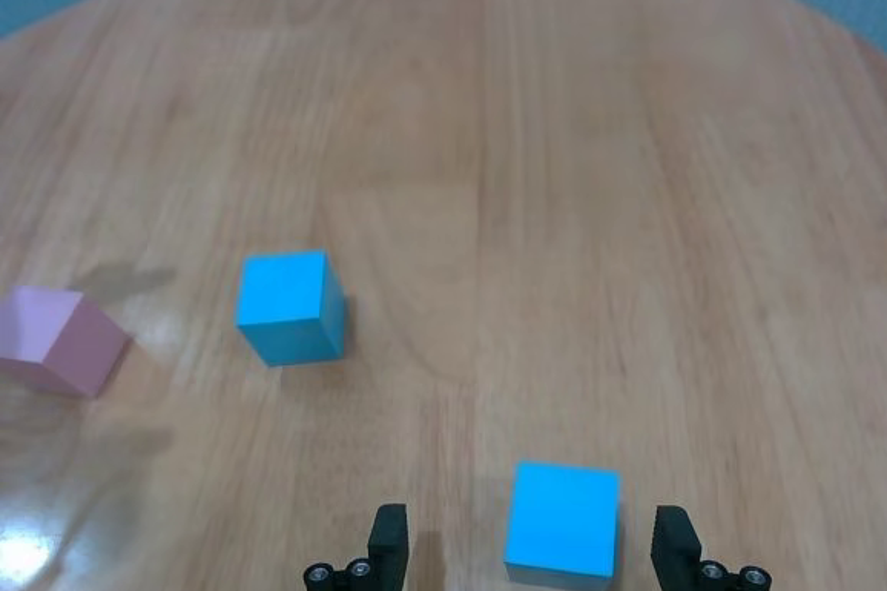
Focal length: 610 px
To fit around the blue block at (563, 522), the fingers should spread 3.0 cm.
